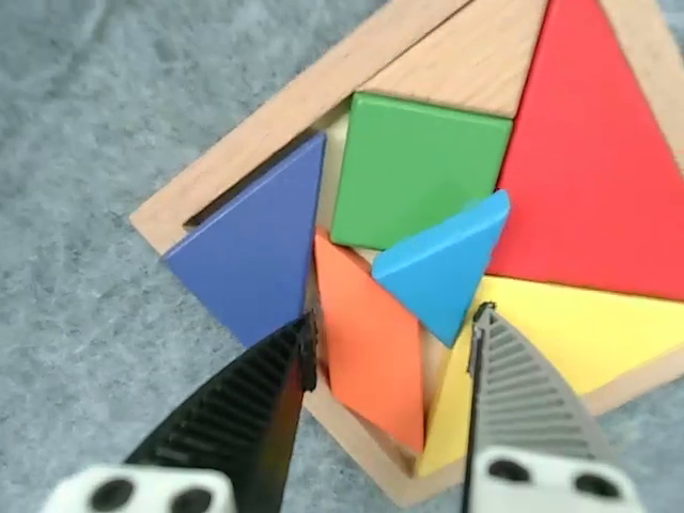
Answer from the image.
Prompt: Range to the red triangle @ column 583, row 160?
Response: It's 10.6 cm away.

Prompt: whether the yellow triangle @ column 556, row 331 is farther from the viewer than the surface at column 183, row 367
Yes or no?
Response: No

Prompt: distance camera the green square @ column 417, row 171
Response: 10.8 cm from the camera.

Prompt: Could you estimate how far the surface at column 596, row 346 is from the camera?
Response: 12.4 cm or so.

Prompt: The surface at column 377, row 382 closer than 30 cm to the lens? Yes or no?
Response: Yes

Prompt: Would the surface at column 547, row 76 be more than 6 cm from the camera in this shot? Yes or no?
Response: Yes

